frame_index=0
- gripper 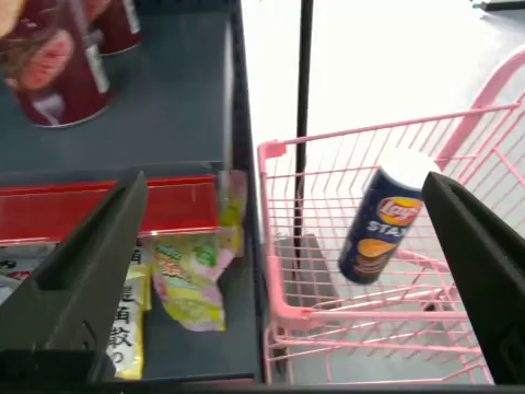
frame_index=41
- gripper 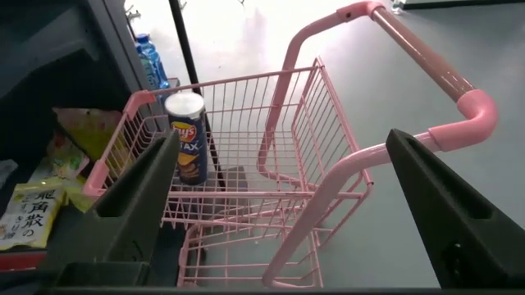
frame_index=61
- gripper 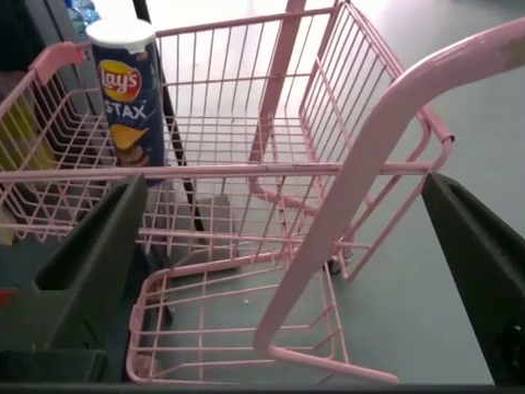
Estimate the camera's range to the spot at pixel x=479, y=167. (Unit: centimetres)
~135.6 cm.
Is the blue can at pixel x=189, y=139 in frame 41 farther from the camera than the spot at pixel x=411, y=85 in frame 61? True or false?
True.
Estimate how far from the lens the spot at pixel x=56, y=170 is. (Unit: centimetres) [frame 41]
~55.0 cm.
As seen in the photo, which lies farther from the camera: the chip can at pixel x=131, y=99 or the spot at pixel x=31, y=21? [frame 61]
The spot at pixel x=31, y=21.
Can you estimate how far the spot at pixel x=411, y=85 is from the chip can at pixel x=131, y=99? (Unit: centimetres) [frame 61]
~27.6 cm.
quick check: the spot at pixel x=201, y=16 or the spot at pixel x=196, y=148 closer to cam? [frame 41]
The spot at pixel x=196, y=148.
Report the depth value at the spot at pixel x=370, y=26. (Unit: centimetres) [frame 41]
~230.1 cm.
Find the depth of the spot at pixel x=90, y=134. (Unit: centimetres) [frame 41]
~62.8 cm.
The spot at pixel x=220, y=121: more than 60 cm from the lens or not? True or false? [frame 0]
False.
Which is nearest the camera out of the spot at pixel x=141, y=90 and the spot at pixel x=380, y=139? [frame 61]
The spot at pixel x=380, y=139.
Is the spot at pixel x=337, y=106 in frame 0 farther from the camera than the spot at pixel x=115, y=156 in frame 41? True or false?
True.
